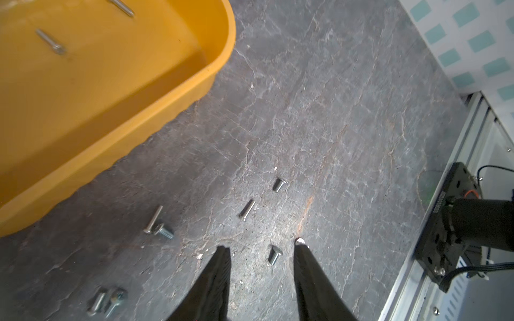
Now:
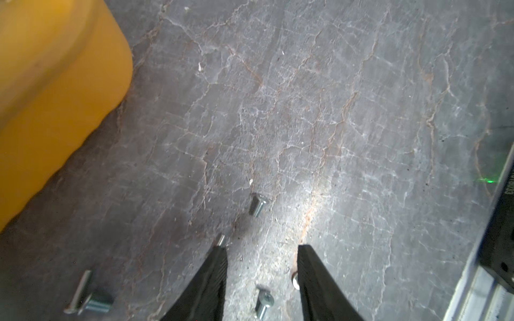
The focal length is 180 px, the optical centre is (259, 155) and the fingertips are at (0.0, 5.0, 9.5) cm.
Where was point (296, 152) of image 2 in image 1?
[306, 155]
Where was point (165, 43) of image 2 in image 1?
[232, 65]
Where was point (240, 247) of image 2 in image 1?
[263, 212]
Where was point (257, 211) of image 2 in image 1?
[278, 189]
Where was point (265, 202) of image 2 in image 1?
[285, 183]
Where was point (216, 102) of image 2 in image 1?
[260, 110]
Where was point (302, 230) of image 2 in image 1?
[305, 209]
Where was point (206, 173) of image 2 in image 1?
[247, 156]
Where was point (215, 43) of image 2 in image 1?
[263, 72]
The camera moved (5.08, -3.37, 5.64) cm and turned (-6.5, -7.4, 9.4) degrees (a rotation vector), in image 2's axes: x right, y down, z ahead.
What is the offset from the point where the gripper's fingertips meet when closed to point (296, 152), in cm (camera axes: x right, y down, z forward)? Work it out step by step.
Match in image 1: (306, 155)
Lens distortion: small
With the camera's turn undone = (306, 155) rotated by (6.5, 7.4, -9.4) degrees = (330, 124)
Disparity in x = 330 - 296 = 34 px
Pixels from centre = 330 - 259 = 71 px
Depth = (focal length * move right - pixels from centre * move ahead) / disparity = (180 * 5.08 - 71 * 5.64) / 34 = (914.4 - 400.44) / 34 = 513.96 / 34 = 15.1 cm
Right of the camera = (x - centre x) * depth / focal length = (296 - 259) * 15.1 / 180 = 3.1 cm
Down from the camera = (y - centre y) * depth / focal length = (152 - 155) * 15.1 / 180 = -0.3 cm
Offset = (right, down, depth) - fingertips = (3.1, -0.3, 15.1) - (0.0, 5.0, 9.5) = (3.1, -5.3, 5.6) cm
Between the fingers? no
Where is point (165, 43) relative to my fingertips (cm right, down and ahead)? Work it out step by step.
Match in image 1: (232, 65)
Lens distortion: small
With the camera's turn undone = (232, 65) rotated by (6.5, 7.4, -9.4) degrees = (238, 44)
Disparity in x = 238 - 165 = 73 px
Pixels from centre = 238 - 259 = -21 px
Depth = (focal length * move right - pixels from centre * move ahead) / disparity = (180 * 5.08 - (-21) * 5.64) / 73 = (914.4 - (-118.44)) / 73 = 1032.84 / 73 = 14.1 cm
Right of the camera: about -7.4 cm
Down from the camera: about -8.3 cm
Offset = (right, down, depth) - fingertips = (-7.4, -8.3, 14.1) - (0.0, 5.0, 9.5) = (-7.4, -13.3, 4.6) cm
Between the fingers? no
